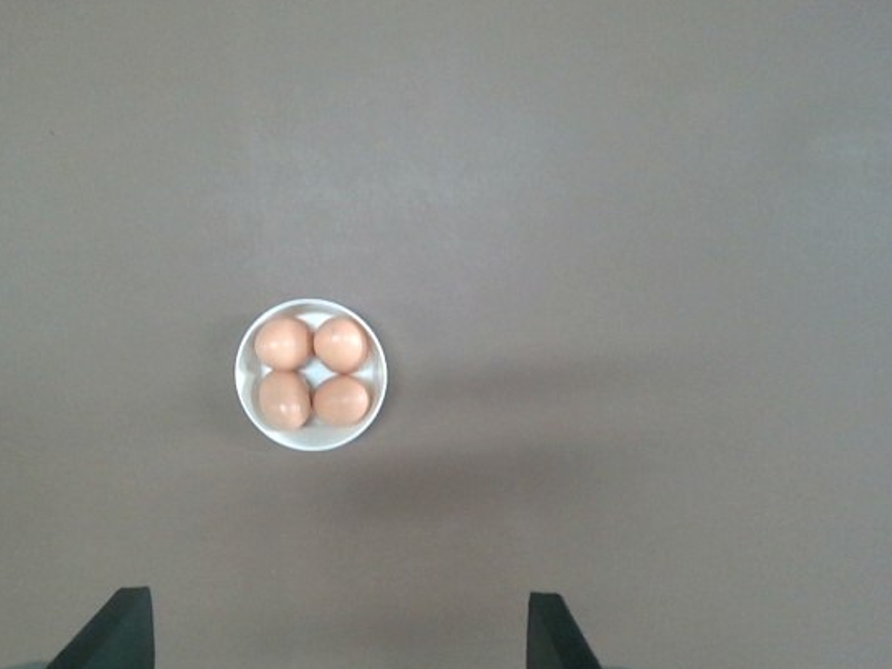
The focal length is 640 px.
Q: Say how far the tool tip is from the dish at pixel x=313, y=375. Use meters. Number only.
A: 0.370
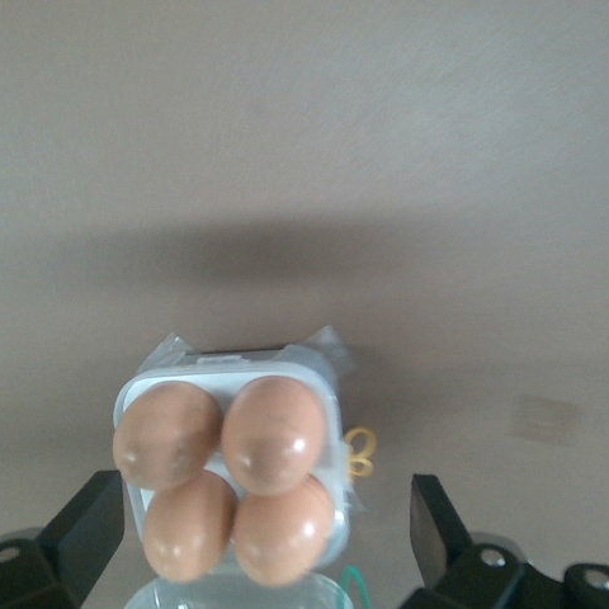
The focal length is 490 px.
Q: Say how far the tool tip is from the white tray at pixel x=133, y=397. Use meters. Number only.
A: 0.083
